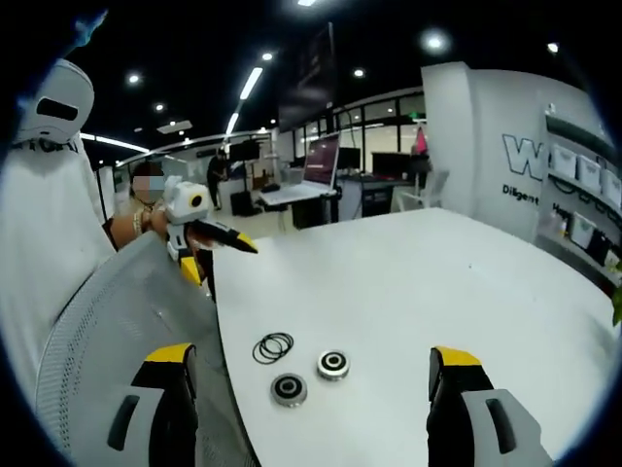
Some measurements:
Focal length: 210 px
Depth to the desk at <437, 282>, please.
0.389 m

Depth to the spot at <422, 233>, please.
0.670 m

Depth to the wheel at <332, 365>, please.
0.217 m

